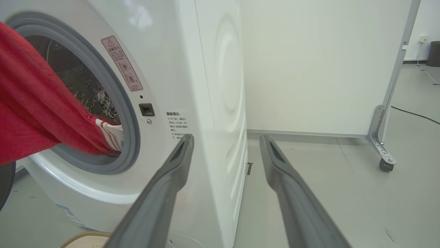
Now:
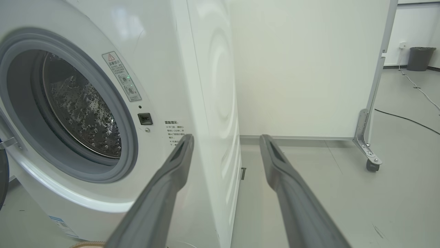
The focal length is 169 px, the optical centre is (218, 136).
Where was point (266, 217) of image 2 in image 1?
[271, 214]
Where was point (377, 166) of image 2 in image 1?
[391, 166]
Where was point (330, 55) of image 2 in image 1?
[347, 47]
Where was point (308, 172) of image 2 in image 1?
[317, 169]
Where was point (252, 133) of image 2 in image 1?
[260, 127]
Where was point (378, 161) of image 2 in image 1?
[393, 160]
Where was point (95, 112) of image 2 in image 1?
[102, 102]
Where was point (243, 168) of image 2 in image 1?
[249, 163]
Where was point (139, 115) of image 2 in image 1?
[141, 105]
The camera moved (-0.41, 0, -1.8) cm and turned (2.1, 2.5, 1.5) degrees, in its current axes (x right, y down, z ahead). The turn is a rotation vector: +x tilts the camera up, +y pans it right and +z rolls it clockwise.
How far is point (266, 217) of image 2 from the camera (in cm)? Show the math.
Match in image 1: (271, 214)
Lens distortion: small
Corrected for the turn = (271, 214) rotated by (-2.1, -2.5, -1.5) degrees = (266, 219)
Disparity in y = 219 − 217 = 2 px, too small to triangulate
Estimated depth ≈ 61.5 cm
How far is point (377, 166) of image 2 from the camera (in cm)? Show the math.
Match in image 1: (391, 166)
Lens distortion: too large to triangulate
Estimated depth ≈ 70.0 cm
